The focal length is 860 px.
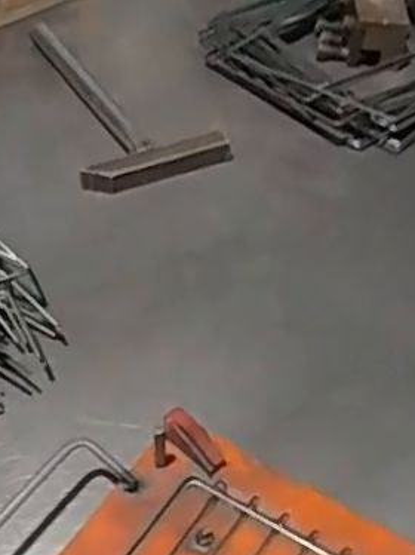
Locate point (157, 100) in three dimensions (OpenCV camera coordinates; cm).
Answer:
(-5.6, -20.1, 101.0)

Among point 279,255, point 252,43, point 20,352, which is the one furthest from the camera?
point 252,43

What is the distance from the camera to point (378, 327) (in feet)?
2.034

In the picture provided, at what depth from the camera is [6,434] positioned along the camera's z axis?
53.9cm

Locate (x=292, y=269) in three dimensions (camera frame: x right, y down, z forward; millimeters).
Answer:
(65, -6, 655)

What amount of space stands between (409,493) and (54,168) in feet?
1.271

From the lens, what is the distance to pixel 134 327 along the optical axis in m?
0.602

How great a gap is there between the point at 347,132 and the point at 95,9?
13.99 inches

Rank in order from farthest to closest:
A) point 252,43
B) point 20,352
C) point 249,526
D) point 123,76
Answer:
point 123,76 > point 252,43 > point 20,352 > point 249,526

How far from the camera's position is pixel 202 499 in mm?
495

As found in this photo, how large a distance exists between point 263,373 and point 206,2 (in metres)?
0.533

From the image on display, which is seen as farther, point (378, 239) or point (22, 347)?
point (378, 239)

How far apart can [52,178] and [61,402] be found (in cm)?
22.0

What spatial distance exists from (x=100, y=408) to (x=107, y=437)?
0.022 meters

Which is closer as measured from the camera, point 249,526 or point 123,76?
point 249,526

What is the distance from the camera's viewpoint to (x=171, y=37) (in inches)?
38.52

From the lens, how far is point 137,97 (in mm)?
1004

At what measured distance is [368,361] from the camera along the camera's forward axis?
0.592m

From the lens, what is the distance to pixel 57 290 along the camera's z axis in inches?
24.65

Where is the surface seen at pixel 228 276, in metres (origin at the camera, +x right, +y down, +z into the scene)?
(0.016, 0.000, 0.643)

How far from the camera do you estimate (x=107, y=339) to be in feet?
1.957

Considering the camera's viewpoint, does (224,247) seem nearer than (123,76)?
Yes

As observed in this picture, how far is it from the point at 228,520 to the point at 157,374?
0.408ft
